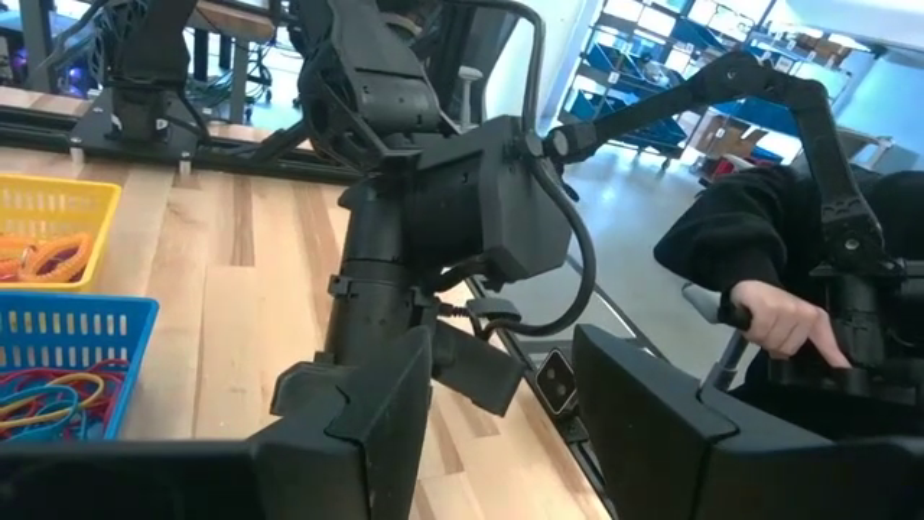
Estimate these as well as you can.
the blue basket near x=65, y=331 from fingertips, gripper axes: Left 0.270 m; down 0.088 m; forward 0.169 m
